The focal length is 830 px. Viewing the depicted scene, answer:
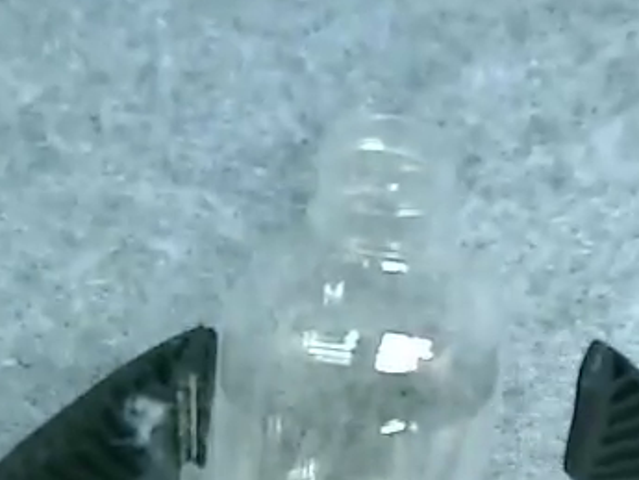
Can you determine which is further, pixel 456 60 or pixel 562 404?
pixel 562 404

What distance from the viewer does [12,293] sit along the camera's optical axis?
145 millimetres

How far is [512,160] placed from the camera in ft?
0.428

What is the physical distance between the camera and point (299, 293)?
0.135m

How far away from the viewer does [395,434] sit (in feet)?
0.474

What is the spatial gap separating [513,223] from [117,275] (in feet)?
0.219

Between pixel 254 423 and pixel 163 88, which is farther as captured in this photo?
pixel 254 423

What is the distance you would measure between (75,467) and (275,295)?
0.049 metres

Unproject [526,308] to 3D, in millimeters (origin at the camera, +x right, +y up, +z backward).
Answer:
(35, -11, -143)

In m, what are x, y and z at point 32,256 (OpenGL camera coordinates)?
(-0.049, -0.003, -0.141)

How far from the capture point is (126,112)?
12.8cm

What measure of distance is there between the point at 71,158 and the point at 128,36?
2.3 centimetres

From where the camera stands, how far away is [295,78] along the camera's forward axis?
0.409ft

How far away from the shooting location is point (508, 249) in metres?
0.138

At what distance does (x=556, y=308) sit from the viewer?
14.3 centimetres

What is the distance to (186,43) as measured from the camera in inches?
4.83

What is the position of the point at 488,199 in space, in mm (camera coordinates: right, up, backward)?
(27, 7, -134)

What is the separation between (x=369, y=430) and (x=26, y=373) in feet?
0.207

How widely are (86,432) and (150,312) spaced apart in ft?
0.151

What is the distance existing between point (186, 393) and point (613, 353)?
60mm
